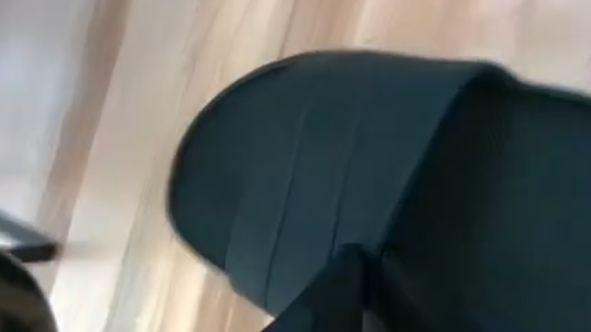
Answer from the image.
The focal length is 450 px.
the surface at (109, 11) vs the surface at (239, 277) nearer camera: The surface at (239, 277)
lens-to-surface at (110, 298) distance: 24 centimeters
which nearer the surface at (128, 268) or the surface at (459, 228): The surface at (459, 228)
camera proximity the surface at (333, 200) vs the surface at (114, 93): The surface at (333, 200)
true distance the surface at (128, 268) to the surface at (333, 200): 15 centimeters
